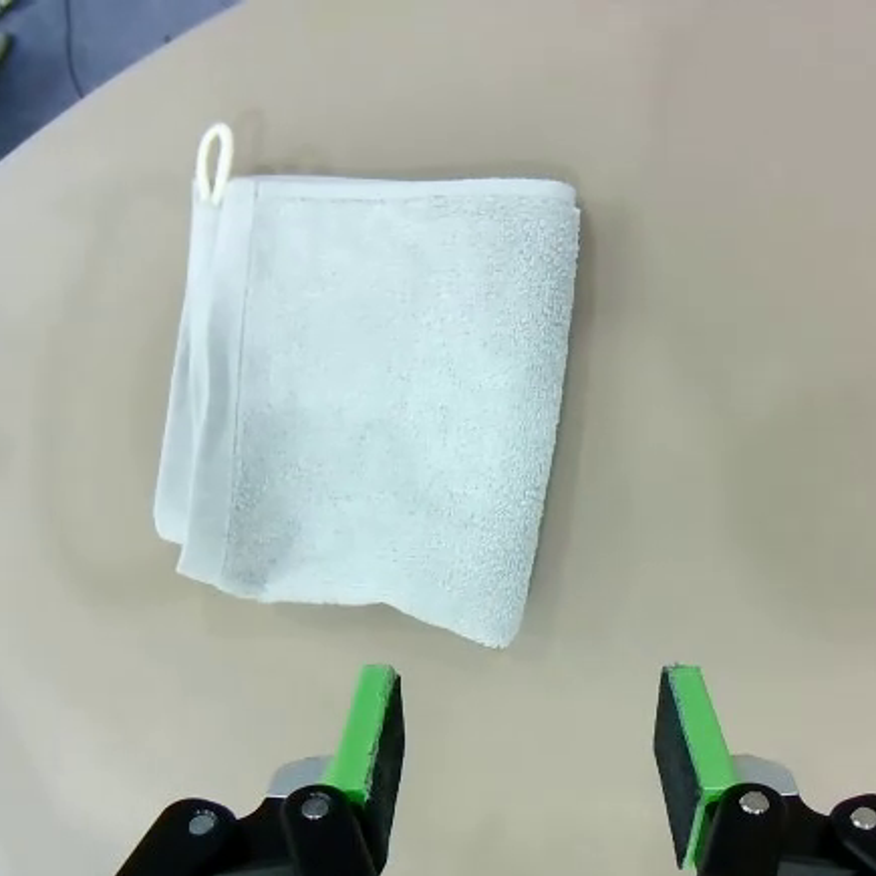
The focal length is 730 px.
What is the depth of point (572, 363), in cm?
28.9
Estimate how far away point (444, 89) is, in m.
0.274
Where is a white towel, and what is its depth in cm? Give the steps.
Pixel: (375, 341)
Opposite edges: (338, 603), (392, 181)
Size in pixels = sqrt((392 - 338)^2 + (603 - 181)^2) = 425 px
Physical size: about 17.9 cm
Depth = focal length * physical size / size in pixels = 730 * 17.9 / 425 = 30.7 cm
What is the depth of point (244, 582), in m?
0.315
